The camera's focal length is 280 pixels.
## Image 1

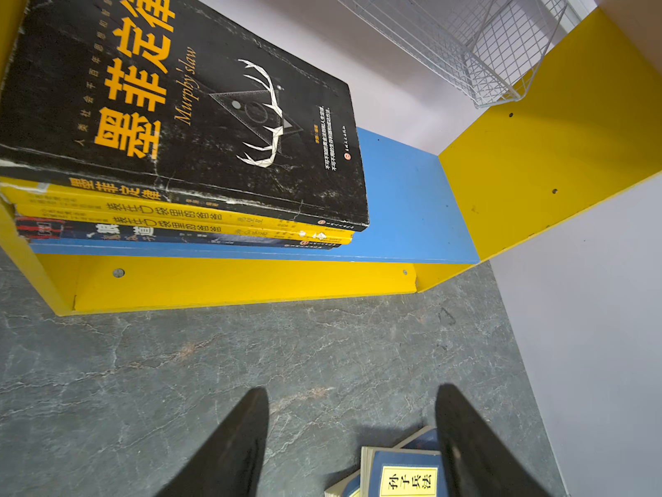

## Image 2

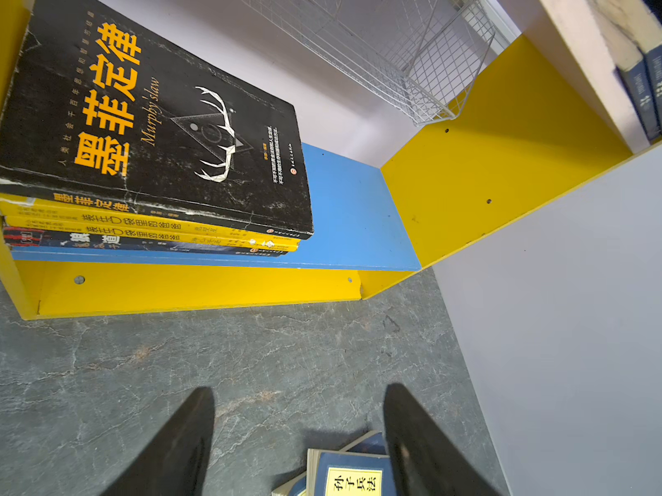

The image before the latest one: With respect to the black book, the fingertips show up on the right side of the frame.
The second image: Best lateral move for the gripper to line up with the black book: left.
